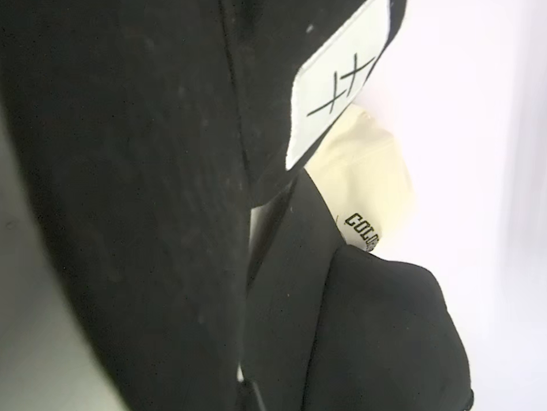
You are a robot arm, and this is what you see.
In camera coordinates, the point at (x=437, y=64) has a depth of 41.4 cm.
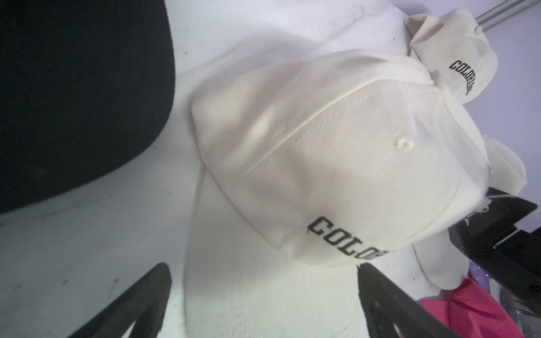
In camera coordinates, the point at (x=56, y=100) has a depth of 7.5 cm.
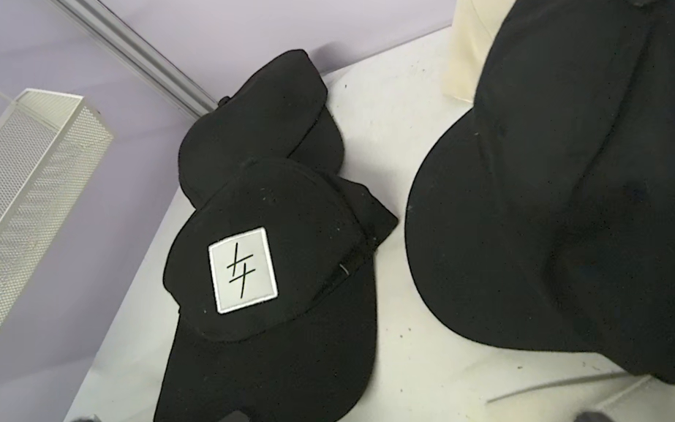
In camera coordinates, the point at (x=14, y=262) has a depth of 49.4 cm.
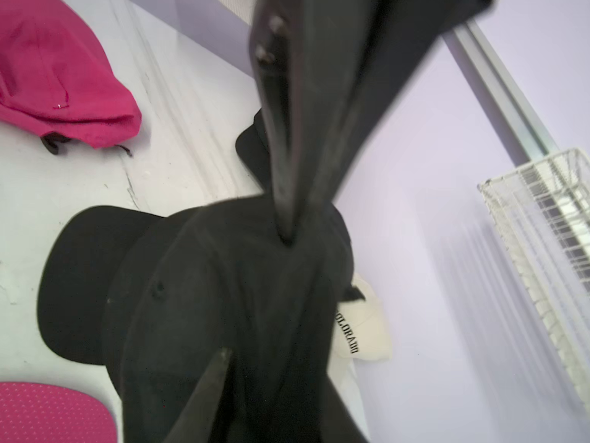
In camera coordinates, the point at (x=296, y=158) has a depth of 7.7 cm.
